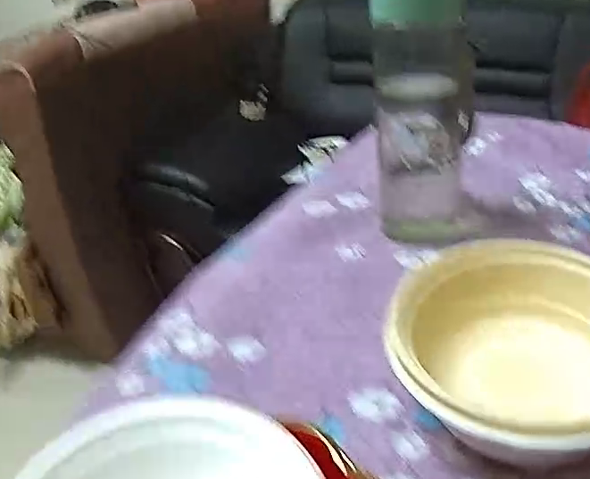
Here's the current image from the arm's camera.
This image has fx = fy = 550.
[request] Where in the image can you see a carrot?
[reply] No carrot in view, so I can't say.
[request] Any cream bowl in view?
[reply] yes
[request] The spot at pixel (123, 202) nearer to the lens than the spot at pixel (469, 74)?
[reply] no
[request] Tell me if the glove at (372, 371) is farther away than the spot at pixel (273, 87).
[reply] I'd need a view that shows the glove, and this one doesn't.
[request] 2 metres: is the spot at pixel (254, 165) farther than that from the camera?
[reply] no
